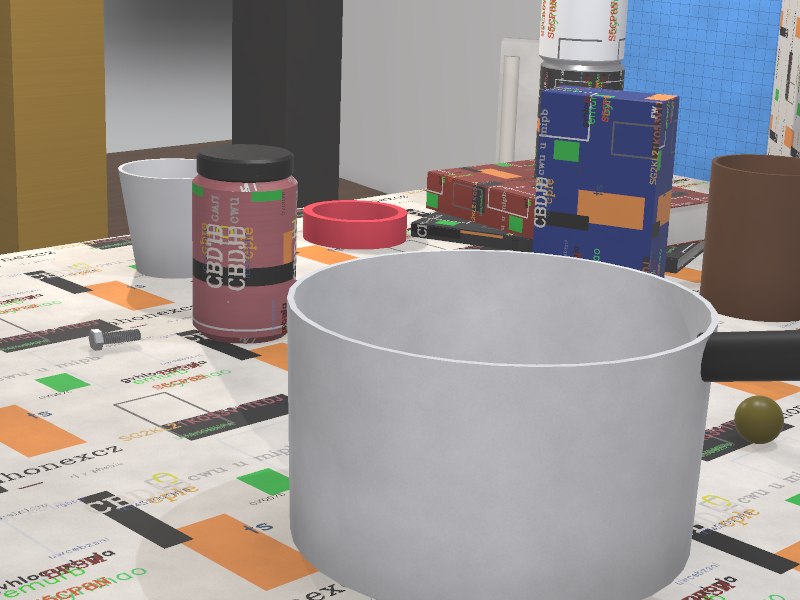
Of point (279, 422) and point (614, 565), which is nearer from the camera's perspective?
point (614, 565)

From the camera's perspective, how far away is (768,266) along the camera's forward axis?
1084mm

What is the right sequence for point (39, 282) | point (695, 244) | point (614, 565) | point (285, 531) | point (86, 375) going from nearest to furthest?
point (614, 565)
point (285, 531)
point (86, 375)
point (39, 282)
point (695, 244)

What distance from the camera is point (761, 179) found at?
107.0 cm

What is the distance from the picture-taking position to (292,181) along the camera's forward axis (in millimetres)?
992

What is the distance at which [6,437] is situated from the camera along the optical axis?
818 mm

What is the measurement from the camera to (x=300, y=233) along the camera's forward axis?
1320mm

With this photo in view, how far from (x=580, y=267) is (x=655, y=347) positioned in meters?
0.06

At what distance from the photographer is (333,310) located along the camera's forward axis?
0.75 meters

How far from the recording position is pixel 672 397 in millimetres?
632

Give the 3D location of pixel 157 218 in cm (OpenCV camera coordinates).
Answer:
(-18.5, -6.2, 113.5)

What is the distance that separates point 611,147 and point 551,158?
0.149 feet

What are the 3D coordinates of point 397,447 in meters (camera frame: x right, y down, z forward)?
(-0.001, 0.062, 0.622)

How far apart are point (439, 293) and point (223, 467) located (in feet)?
0.48

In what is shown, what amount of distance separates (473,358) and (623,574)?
19.0cm

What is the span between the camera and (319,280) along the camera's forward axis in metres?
0.74

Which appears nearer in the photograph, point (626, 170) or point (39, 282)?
point (626, 170)
